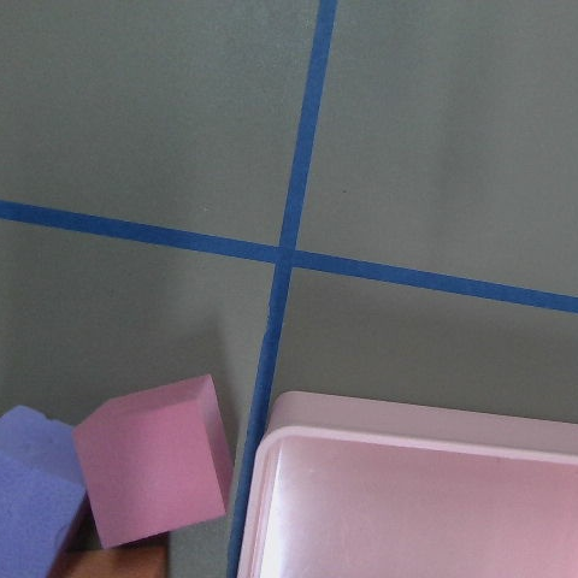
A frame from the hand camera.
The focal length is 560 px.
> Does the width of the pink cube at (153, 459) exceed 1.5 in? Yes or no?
yes
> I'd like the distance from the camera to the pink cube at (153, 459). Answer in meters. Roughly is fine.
about 0.26 m
